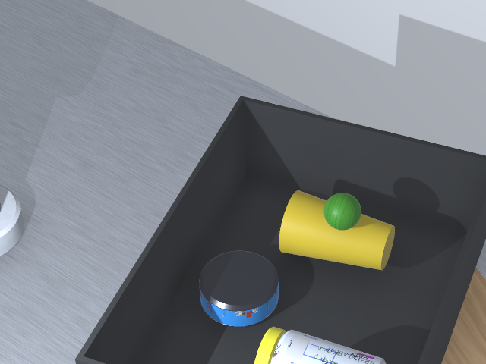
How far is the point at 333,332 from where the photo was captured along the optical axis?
4.079 feet

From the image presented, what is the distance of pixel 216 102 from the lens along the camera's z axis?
1.520m

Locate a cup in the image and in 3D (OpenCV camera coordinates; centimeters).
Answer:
(329,241), at (9.4, 6.4, 126.8)

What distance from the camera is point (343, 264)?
1311 mm

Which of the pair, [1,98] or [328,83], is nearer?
[1,98]

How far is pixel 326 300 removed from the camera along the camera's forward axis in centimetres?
127.5

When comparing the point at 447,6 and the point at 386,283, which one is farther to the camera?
the point at 447,6

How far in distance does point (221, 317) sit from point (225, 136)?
0.206 metres

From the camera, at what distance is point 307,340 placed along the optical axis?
1.110 metres

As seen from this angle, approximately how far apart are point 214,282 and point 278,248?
0.364ft

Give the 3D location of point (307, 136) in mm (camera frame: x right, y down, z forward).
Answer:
(73, -52, 1337)

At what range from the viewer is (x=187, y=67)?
1573 millimetres

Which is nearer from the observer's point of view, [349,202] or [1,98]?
[349,202]

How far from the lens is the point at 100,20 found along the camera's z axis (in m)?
1.655

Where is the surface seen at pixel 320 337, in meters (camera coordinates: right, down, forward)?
(0.081, 0.164, 1.239)

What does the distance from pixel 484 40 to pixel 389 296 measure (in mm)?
485

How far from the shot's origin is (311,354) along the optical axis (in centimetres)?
109.7

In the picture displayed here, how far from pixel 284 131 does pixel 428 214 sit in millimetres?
190
